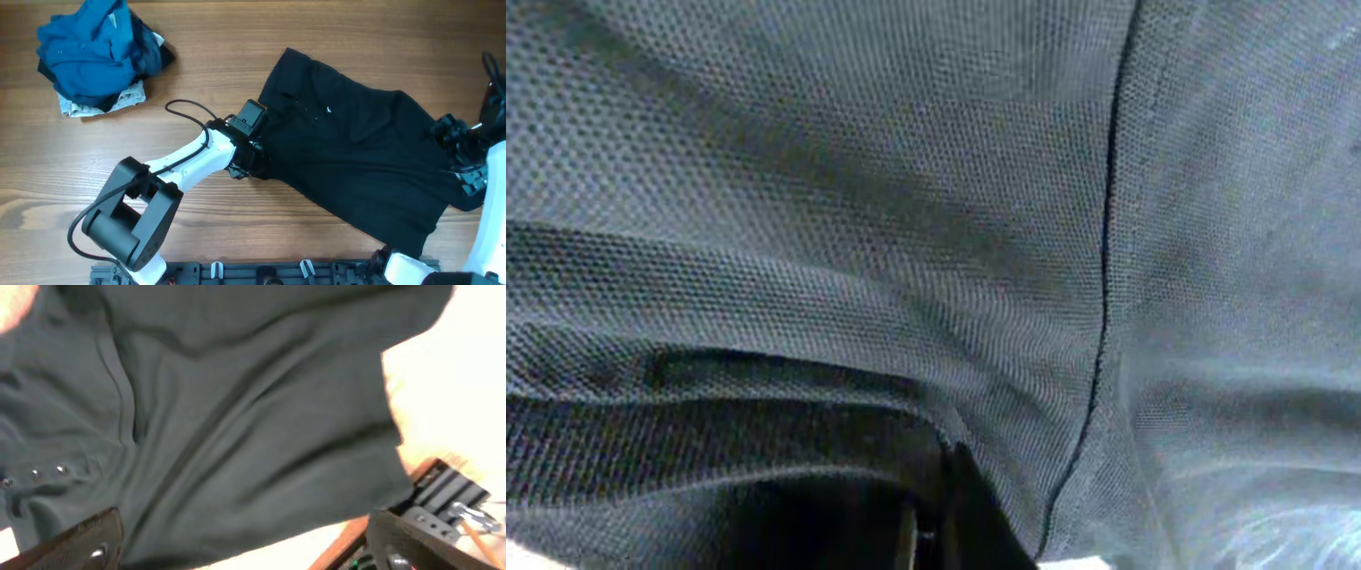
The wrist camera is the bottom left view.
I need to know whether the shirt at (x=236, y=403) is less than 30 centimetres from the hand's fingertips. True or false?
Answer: True
